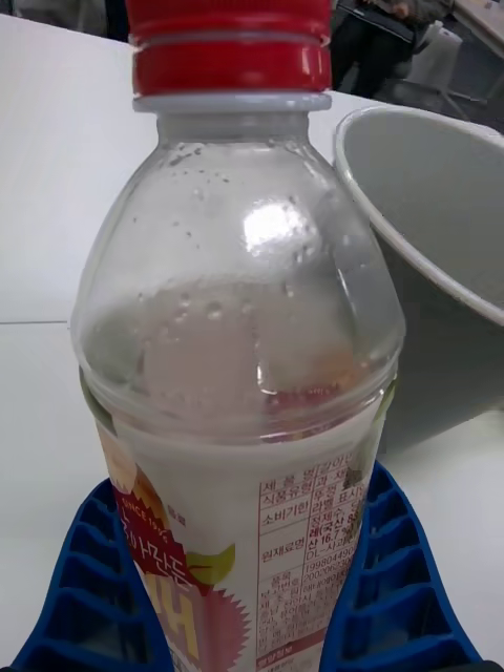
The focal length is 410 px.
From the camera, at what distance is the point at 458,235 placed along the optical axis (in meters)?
0.341

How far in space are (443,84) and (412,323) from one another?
2.931 m

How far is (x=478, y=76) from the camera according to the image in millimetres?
2512

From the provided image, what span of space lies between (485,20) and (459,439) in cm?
292.1

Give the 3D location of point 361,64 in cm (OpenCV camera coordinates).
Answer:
(57.2, -140.6, 210.0)

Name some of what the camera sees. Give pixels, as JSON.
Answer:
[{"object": "plastic bottle", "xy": [236, 420]}]

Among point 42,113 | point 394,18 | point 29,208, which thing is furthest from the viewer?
point 394,18

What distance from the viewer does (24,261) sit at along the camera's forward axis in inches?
15.45

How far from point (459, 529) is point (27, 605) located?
0.337 meters

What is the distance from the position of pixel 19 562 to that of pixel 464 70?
3.205 meters

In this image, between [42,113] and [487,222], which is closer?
[487,222]

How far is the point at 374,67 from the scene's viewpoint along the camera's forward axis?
2079 millimetres

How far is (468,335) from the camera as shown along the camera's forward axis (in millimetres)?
183

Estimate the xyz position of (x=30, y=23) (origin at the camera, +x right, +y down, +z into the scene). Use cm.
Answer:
(-35.7, -51.1, 66.6)

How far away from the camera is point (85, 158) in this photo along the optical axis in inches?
20.02

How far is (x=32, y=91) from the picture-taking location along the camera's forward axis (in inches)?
22.00

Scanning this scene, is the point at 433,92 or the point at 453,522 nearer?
the point at 453,522

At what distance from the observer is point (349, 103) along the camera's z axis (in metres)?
0.834
